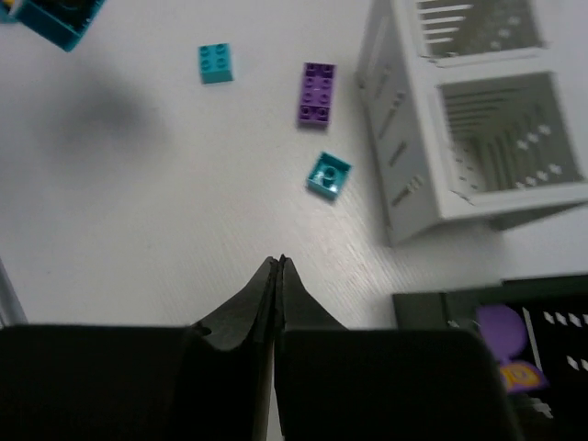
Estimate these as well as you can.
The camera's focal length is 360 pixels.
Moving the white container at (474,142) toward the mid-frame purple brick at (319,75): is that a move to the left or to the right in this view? left
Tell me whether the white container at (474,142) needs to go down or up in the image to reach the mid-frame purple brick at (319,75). up
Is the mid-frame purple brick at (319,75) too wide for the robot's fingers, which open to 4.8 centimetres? nope
